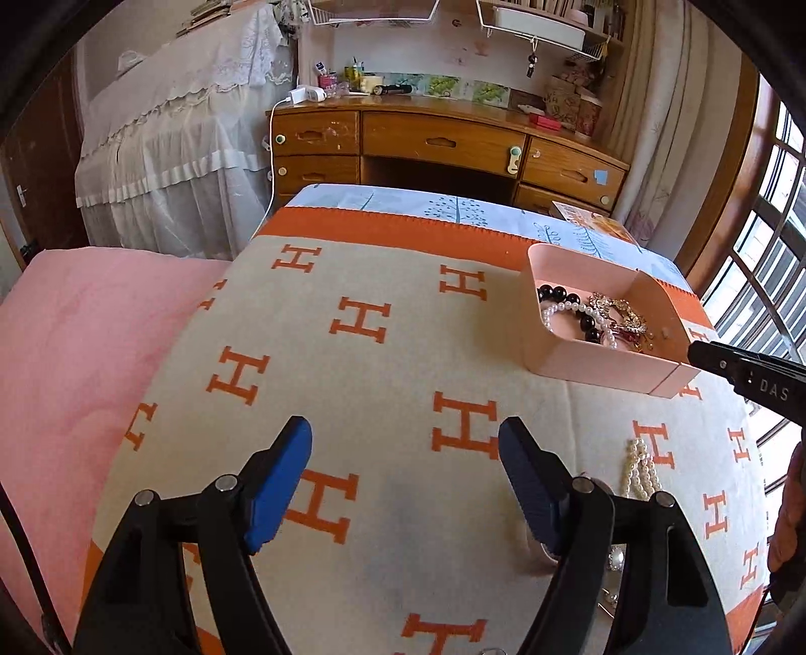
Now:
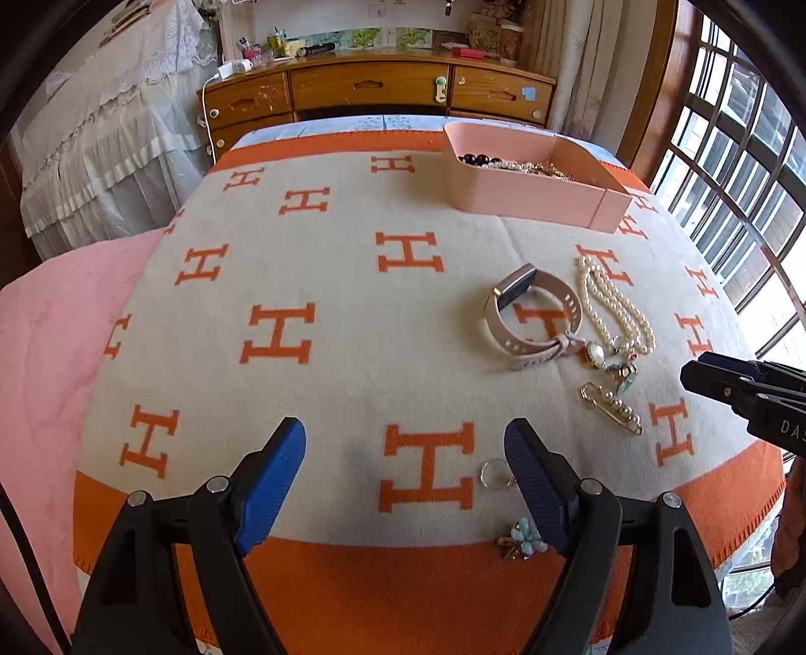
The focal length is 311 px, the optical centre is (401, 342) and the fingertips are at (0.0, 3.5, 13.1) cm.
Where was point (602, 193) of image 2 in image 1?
[675, 366]
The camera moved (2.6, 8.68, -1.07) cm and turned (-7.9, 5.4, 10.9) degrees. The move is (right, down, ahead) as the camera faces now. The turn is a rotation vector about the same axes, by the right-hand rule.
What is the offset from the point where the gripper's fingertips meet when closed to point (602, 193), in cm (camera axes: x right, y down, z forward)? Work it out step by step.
Same point in image 1: (675, 366)
Lens distortion: too large to triangulate
Depth ~ 21.4 cm
Right of the camera ~ 18.3 cm
Down from the camera ~ -13.5 cm
Offset = (right, down, depth) - fingertips = (18.3, -13.5, 21.4) - (0.0, 3.5, 13.1) = (18.3, -17.0, 8.3) cm
Would the fingertips close on that exact spot? no
